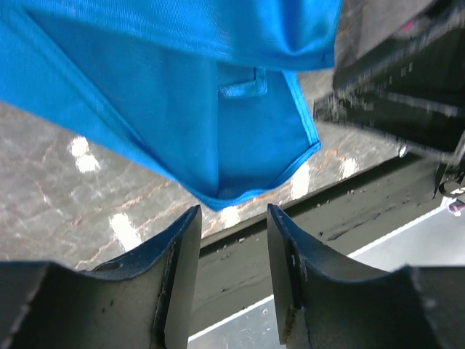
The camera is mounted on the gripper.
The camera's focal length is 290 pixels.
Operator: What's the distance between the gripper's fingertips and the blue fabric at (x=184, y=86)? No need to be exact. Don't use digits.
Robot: Eight centimetres.
